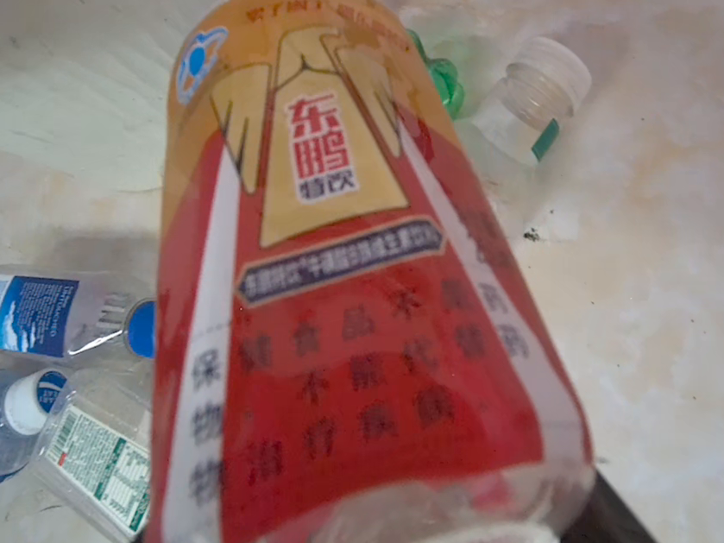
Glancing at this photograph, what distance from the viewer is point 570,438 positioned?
69 mm

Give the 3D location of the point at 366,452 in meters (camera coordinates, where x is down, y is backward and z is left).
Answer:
(0.017, -0.065, -0.001)

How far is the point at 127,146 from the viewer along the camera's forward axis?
13.94 inches

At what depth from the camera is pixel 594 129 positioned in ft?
0.976

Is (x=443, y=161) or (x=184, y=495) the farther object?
(x=443, y=161)

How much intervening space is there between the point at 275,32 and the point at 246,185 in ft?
0.106

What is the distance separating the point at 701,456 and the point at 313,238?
0.244 meters

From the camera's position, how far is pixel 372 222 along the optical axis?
0.257 feet

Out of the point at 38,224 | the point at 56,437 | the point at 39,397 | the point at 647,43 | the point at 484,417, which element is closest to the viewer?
the point at 484,417

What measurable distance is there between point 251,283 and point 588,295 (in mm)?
242

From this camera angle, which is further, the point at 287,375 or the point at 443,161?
the point at 443,161

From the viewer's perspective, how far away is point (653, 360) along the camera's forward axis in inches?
10.55

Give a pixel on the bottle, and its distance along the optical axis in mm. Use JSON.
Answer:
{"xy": [346, 302], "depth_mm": 73}

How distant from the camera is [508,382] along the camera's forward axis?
0.227 feet

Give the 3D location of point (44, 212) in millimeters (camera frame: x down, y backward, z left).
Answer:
(-47, -463, 246)

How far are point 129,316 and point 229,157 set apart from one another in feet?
0.935

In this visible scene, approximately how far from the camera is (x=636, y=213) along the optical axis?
28.2 cm

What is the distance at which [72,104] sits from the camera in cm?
30.7
